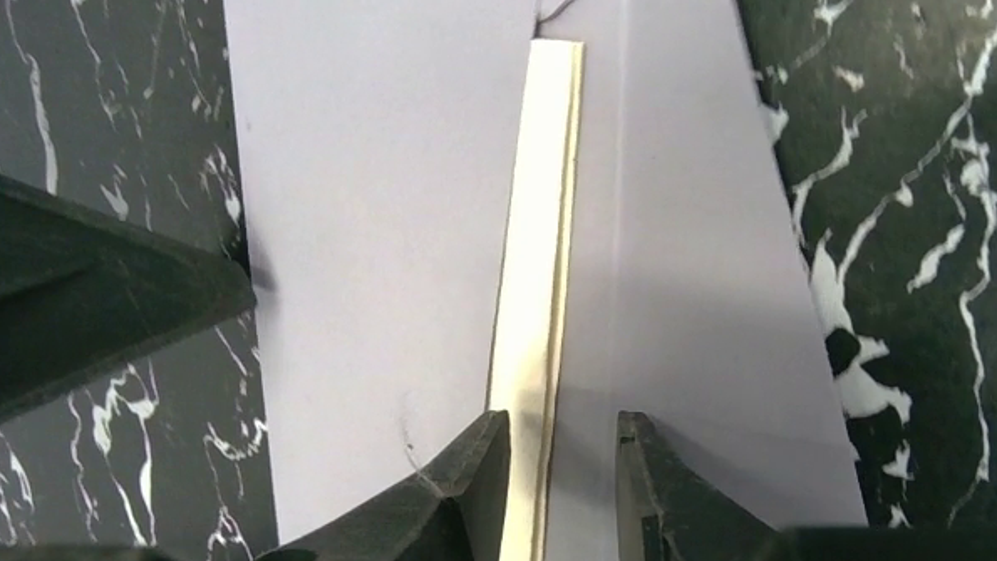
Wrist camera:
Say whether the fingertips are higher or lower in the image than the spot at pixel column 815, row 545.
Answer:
Higher.
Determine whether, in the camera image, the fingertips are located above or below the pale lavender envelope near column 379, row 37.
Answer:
Below.
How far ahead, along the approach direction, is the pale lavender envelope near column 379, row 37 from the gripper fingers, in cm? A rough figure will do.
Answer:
7 centimetres.
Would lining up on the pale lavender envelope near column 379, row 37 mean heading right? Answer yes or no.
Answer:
No.
